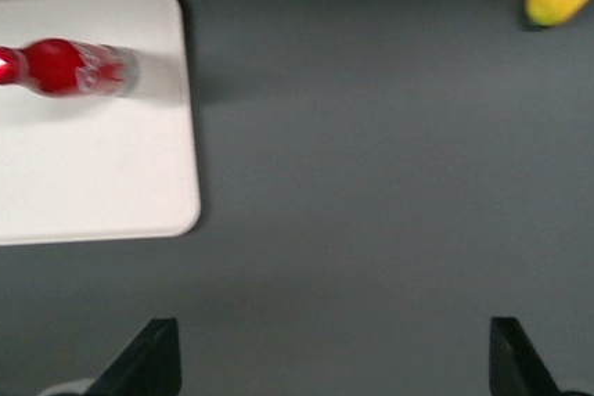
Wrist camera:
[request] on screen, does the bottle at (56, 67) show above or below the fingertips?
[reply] Above
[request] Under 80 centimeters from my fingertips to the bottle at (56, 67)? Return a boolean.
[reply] True
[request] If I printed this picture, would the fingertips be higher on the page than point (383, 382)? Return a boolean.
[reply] True
